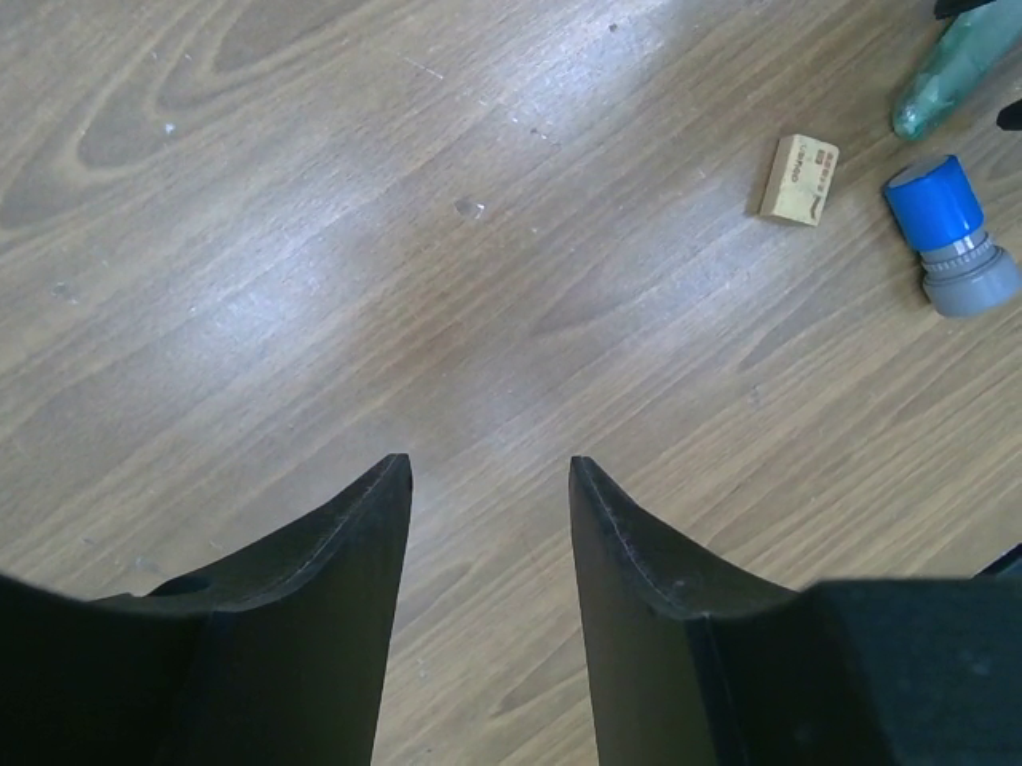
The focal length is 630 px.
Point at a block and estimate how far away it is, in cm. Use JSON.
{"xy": [807, 160], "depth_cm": 25.1}
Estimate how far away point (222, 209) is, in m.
0.23
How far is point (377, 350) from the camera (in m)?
0.25
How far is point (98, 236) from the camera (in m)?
0.22
